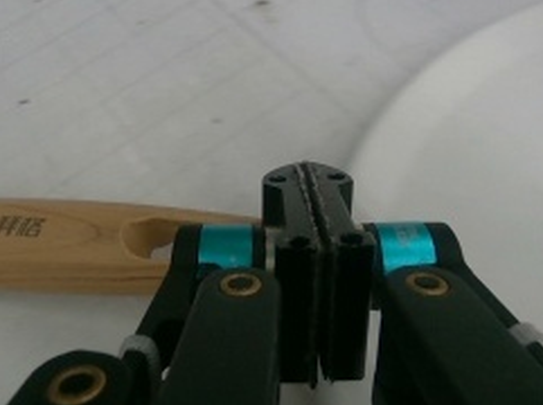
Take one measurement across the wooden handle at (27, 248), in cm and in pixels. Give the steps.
True size ≈ 2.0 cm
Edge pixels: (26, 287), (30, 202)
Size in pixels = sqrt((30 - 26)^2 + (287 - 202)^2) = 85 px
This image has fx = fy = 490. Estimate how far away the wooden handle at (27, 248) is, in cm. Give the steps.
Depth = focal length * true size / size in pixels = 490 * 2.0 / 85 = 11.5 cm
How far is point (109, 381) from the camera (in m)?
0.056
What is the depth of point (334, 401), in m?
0.085
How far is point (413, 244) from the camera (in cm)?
8.1
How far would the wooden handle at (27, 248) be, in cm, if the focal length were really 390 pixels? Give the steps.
Depth = focal length * true size / size in pixels = 390 * 2.0 / 85 = 9.2 cm
